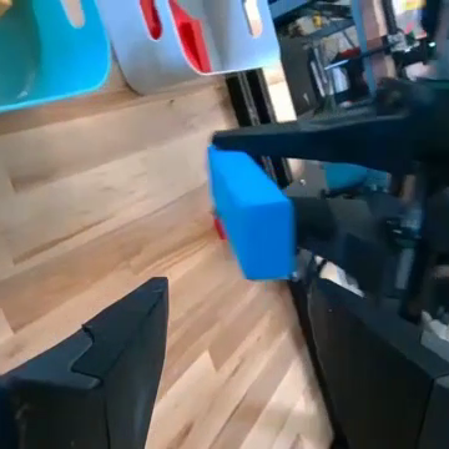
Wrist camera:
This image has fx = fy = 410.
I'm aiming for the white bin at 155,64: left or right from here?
left
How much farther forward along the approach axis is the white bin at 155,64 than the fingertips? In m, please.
0.295 metres
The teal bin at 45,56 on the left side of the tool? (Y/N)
Y
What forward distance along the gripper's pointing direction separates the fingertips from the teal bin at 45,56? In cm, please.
23.4 centimetres
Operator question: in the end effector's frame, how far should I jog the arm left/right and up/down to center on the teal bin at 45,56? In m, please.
0.136 metres to the left and 0.074 metres up
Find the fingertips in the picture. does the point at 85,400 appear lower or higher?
lower
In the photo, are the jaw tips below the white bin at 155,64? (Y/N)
Y
